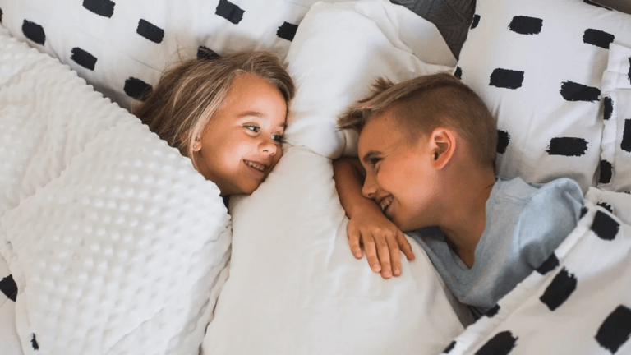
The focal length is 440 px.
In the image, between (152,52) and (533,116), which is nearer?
(533,116)

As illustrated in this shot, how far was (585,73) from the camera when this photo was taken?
0.93 meters

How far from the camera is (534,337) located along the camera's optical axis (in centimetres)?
63

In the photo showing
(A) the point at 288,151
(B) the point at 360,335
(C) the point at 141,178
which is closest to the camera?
(B) the point at 360,335

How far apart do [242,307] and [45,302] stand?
13.5 inches

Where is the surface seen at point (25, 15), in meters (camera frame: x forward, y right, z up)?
(1.16, -0.76, 0.43)

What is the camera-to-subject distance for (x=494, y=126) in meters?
0.95

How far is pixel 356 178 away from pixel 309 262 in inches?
11.7

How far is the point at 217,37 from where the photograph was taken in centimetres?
117

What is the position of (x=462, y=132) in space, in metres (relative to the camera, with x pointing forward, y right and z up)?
(0.93, 0.31, 0.09)

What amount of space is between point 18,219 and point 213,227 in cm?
39

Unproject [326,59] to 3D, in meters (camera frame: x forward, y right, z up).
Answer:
(1.04, 0.03, 0.28)

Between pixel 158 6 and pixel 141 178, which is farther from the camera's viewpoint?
pixel 158 6

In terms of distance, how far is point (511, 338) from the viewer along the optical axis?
25.7 inches

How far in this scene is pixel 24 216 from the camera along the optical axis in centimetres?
88

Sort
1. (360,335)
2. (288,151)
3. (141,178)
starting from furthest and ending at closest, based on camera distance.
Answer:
1. (288,151)
2. (141,178)
3. (360,335)

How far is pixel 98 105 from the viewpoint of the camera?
1.00 meters

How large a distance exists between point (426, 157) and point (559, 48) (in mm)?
371

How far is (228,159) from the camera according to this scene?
1018 millimetres

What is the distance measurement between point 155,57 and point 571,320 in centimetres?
108

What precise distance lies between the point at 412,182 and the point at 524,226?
0.23 metres

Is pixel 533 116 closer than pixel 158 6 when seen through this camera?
Yes

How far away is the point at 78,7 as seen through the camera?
1145 mm
